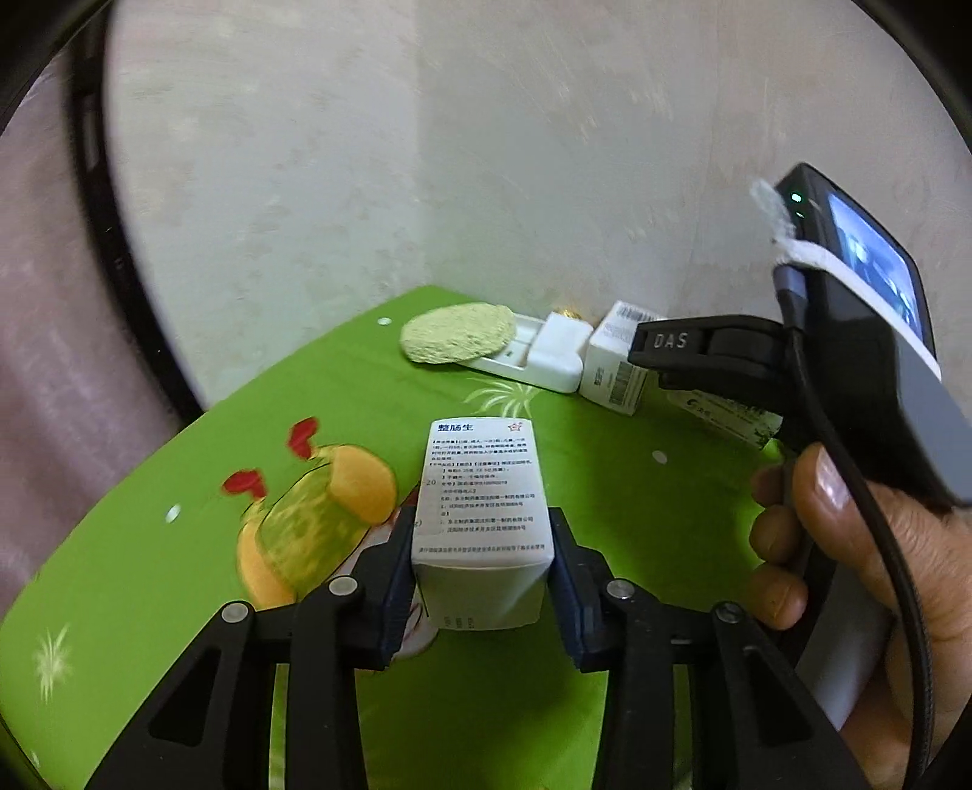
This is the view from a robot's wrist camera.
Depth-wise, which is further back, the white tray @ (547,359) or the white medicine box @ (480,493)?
Of the white tray @ (547,359) and the white medicine box @ (480,493), the one with the larger depth is the white tray.
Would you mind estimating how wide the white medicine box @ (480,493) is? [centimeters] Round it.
The white medicine box @ (480,493) measures 4 cm across.
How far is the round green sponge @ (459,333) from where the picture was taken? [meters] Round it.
The distance from the camera to the round green sponge @ (459,333) is 0.25 m.
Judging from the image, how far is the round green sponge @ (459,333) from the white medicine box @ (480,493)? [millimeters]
The distance of the round green sponge @ (459,333) from the white medicine box @ (480,493) is about 163 mm.
